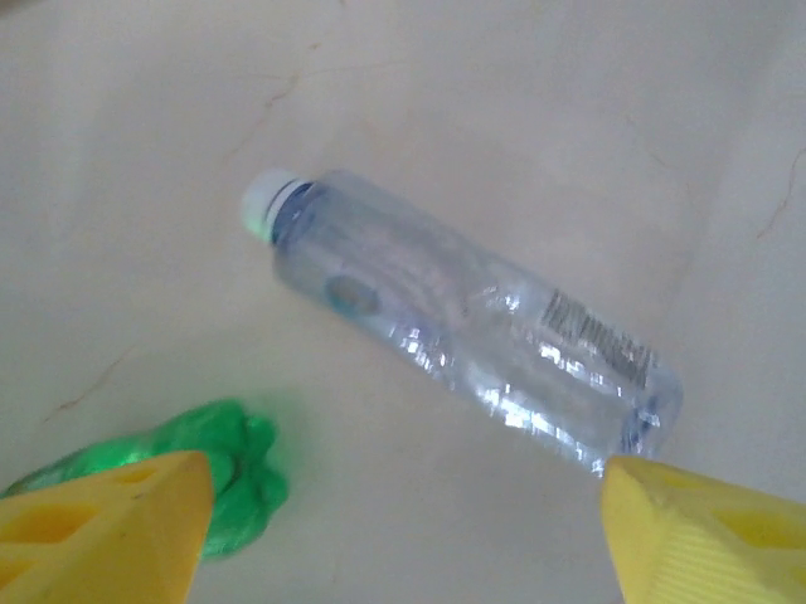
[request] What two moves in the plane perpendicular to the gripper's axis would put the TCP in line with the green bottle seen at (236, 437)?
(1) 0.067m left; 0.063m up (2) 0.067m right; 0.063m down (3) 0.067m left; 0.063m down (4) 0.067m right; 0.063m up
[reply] (3) 0.067m left; 0.063m down
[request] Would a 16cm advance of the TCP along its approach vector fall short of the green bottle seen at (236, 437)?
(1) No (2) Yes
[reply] (1) No
